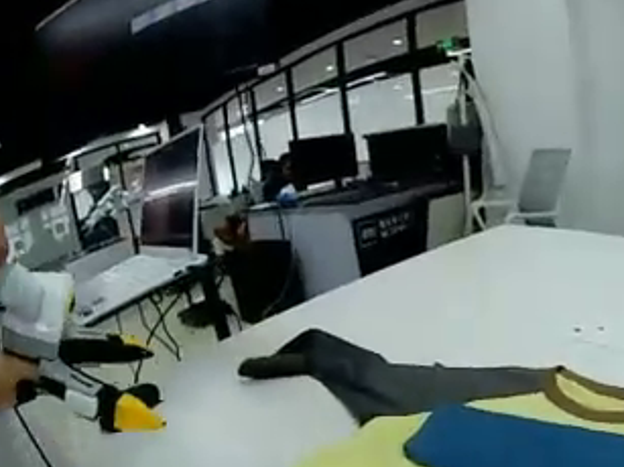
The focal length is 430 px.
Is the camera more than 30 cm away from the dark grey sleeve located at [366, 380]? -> yep
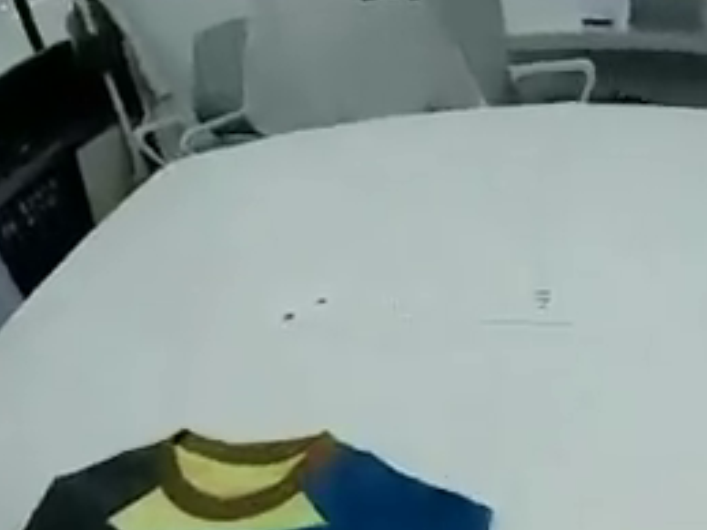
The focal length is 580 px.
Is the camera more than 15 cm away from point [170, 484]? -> yep
